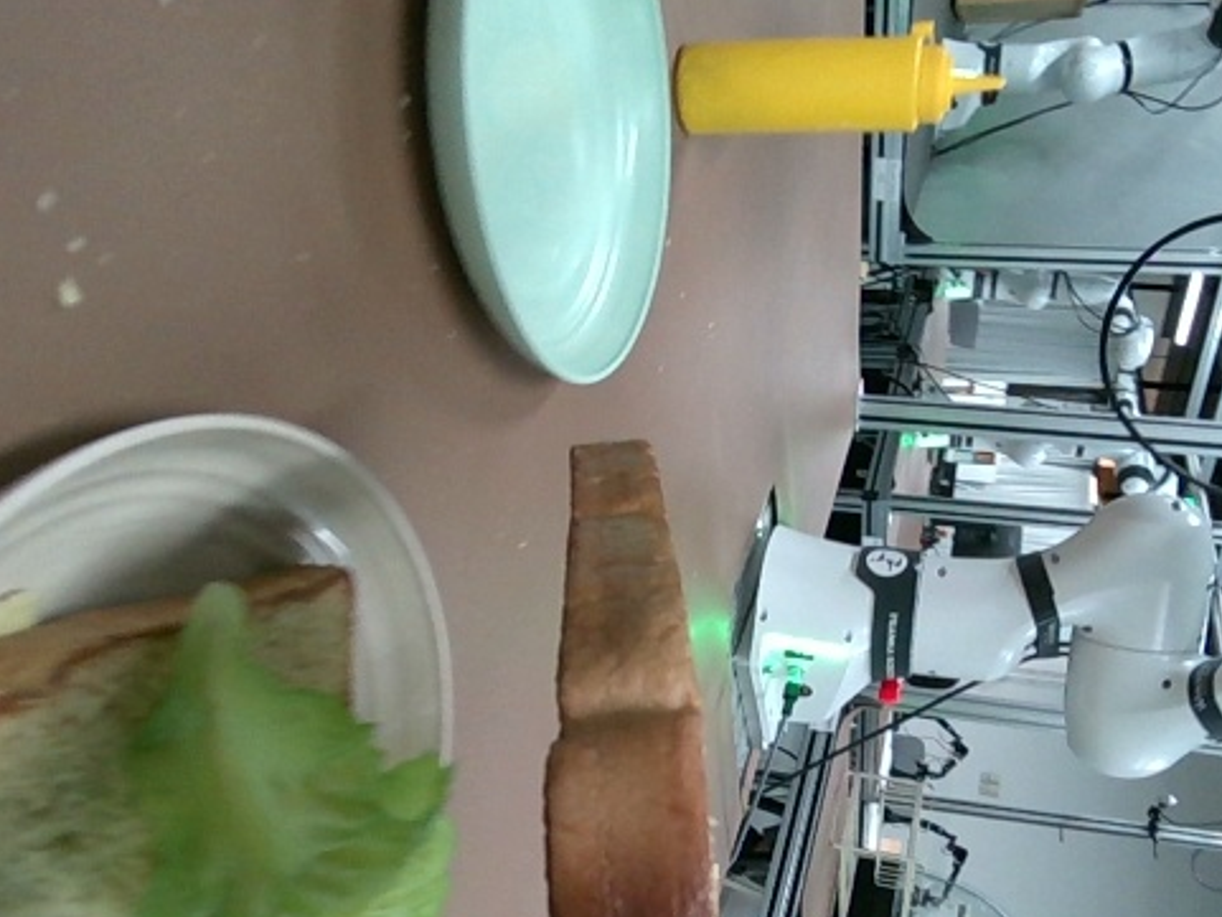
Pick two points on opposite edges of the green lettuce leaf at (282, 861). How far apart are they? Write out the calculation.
Actual size ≈ 7.4 cm
Opposite edges: (157, 856), (446, 868)
Size in pixels = √((446 - 157)² + (868 - 856)²) = 289 px
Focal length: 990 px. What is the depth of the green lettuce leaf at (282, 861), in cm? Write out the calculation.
Distance = focal length · actual size / size in pixels = 990 · 7.4 / 289 = 25.3 cm
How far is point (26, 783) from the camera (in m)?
0.181
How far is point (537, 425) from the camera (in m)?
0.433
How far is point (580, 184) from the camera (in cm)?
43.4
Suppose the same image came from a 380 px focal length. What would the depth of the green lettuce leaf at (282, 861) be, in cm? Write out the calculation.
Distance = focal length · actual size / size in pixels = 380 · 7.4 / 289 = 9.7 cm
